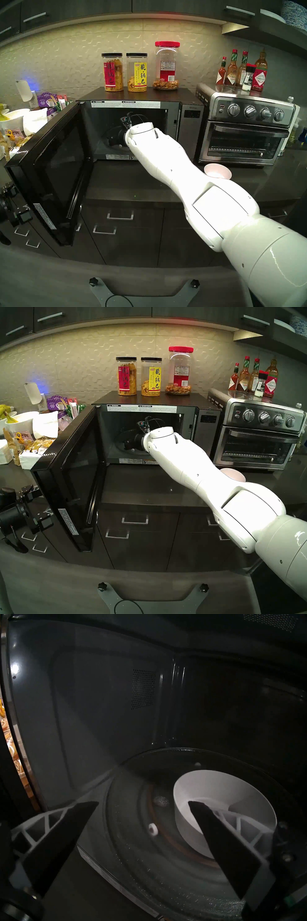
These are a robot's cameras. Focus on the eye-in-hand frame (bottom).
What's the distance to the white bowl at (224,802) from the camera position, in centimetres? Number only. 21.9
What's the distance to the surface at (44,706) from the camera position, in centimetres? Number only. 13.2
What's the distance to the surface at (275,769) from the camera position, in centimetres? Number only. 31.9
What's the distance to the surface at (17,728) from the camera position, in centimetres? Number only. 11.7
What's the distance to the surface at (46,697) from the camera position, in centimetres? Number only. 12.9
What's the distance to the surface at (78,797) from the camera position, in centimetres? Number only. 21.6
